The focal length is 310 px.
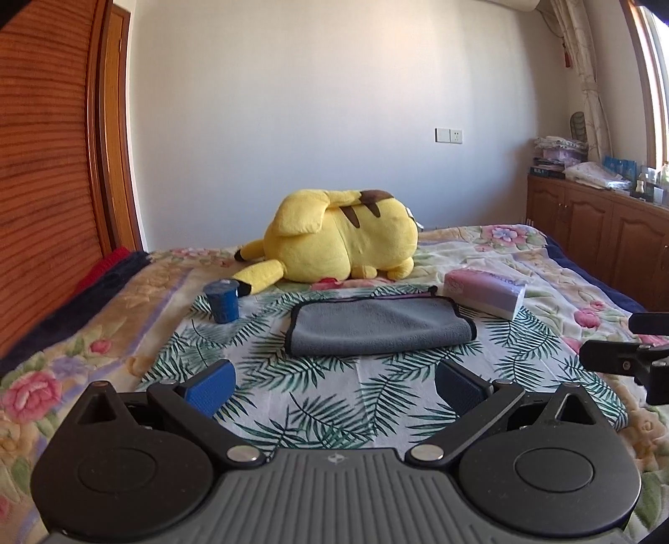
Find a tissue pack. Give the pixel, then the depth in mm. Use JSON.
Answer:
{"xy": [485, 291], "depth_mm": 520}

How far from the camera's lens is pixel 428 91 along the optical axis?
4.726 feet

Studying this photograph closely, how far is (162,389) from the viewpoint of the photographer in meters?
0.09

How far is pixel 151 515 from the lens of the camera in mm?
36

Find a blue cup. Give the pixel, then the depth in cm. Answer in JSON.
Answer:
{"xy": [224, 301], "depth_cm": 51.8}

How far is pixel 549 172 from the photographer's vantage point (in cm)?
142.3

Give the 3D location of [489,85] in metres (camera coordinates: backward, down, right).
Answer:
(-1.408, -1.224, 0.912)

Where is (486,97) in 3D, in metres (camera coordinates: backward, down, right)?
(-1.441, -1.146, 0.888)

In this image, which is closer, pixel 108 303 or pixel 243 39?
pixel 108 303

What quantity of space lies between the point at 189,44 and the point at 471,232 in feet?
5.92

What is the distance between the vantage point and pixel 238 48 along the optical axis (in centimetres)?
127.7

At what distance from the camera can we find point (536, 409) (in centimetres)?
7.9

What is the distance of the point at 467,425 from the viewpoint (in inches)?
2.73

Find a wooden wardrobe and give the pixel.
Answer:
[46, 168]

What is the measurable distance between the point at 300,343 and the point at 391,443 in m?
0.20

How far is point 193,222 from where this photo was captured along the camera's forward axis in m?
1.68

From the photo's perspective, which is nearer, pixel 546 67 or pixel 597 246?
pixel 597 246

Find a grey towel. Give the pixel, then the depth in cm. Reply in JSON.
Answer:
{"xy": [379, 327], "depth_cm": 48.9}

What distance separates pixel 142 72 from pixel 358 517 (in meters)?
2.15

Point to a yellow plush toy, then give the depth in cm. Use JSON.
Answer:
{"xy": [343, 243], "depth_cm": 72.6}

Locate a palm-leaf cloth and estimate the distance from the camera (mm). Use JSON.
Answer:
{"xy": [318, 402], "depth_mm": 355}

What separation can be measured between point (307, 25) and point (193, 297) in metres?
1.60

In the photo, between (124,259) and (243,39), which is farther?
(243,39)
